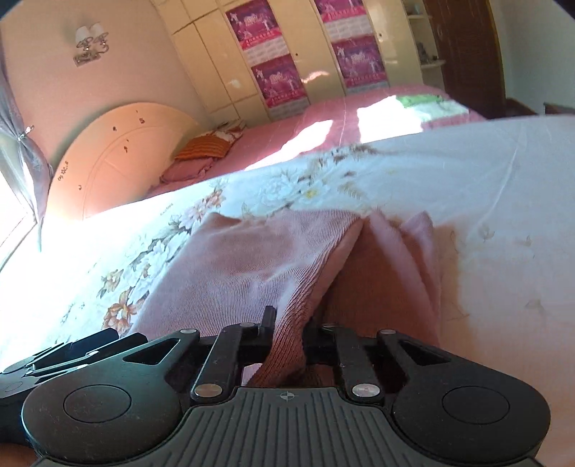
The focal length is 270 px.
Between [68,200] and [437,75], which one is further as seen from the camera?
[437,75]

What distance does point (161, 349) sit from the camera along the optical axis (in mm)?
76

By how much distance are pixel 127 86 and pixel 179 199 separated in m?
1.68

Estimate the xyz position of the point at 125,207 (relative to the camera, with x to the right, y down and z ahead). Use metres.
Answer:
(-0.482, -0.123, 0.689)

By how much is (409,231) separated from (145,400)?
22.8 cm

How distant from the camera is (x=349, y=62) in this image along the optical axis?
6.137 feet

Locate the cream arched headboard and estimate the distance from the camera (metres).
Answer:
(119, 155), 1.360 metres

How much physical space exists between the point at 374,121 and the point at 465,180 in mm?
1014

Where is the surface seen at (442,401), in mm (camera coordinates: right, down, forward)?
(36, 36, 48)

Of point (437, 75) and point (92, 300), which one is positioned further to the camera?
point (437, 75)

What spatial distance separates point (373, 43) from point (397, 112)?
1.26m

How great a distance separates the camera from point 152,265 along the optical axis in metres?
0.40

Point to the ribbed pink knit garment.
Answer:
(244, 259)

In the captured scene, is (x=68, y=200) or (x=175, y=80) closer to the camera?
(x=68, y=200)

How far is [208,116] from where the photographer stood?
2381 millimetres

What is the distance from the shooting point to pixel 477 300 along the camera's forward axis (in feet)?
0.56

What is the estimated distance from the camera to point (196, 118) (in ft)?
7.15

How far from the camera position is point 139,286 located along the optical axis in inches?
14.55

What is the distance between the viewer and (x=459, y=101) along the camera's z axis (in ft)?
6.94
